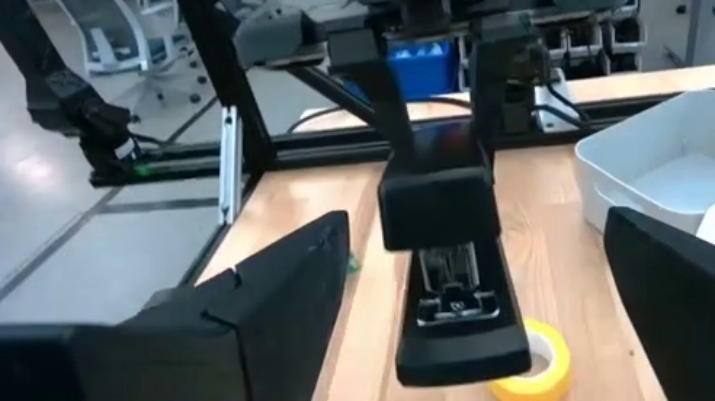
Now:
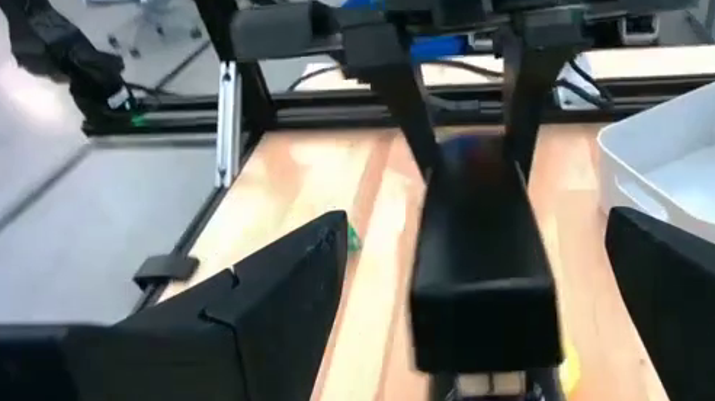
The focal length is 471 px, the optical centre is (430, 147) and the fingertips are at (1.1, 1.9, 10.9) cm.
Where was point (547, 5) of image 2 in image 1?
[499, 10]
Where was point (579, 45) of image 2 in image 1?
[526, 41]
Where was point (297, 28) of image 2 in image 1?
[289, 33]
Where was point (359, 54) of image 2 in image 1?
[342, 55]
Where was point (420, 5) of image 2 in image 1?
out of view
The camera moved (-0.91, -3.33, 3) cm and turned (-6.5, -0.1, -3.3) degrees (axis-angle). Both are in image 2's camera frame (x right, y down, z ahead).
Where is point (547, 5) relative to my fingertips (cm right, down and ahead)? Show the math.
Match in image 1: (499, 10)
Lens distortion: small
With the camera's turn undone = (499, 10) rotated by (6.5, 0.1, 3.3) degrees = (512, -46)
Shift in y = -46 - 5 = -51 px
Pixels from centre = -46 - 147 = -193 px
Depth = (focal length * move down - pixels from centre * move ahead) / shift = (471 * (-3.33) - (-193) * 3) / (-51) = (-1568.43 - (-579)) / (-51) = -989.43 / (-51) = 19.4 cm
Right of the camera = (x - centre x) * depth / focal length = (547 - 430) * 19.4 / 471 = 4.8 cm
Down from the camera = (y - centre y) * depth / focal length = (5 - 147) * 19.4 / 471 = -5.8 cm
From the fingertips = (right, down, depth) - fingertips = (4.8, -5.8, 19.4) - (1.1, 1.9, 10.9) = (3.7, -7.7, 8.5) cm
Between the fingers? no
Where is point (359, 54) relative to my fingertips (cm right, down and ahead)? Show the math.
Match in image 1: (342, 55)
Lens distortion: small
With the camera's turn undone = (342, 55) rotated by (6.5, 0.1, 3.3) degrees = (347, -7)
Shift in y = -7 - 54 = -61 px
Pixels from centre = -7 - 147 = -154 px
Depth = (focal length * move down - pixels from centre * move ahead) / shift = (471 * (-3.33) - (-154) * 3) / (-61) = (-1568.43 - (-462)) / (-61) = -1106.43 / (-61) = 18.1 cm
Right of the camera = (x - centre x) * depth / focal length = (359 - 430) * 18.1 / 471 = -2.7 cm
Down from the camera = (y - centre y) * depth / focal length = (54 - 147) * 18.1 / 471 = -3.6 cm
From the fingertips = (right, down, depth) - fingertips = (-2.7, -3.6, 18.1) - (1.1, 1.9, 10.9) = (-3.8, -5.5, 7.2) cm
Between the fingers? no
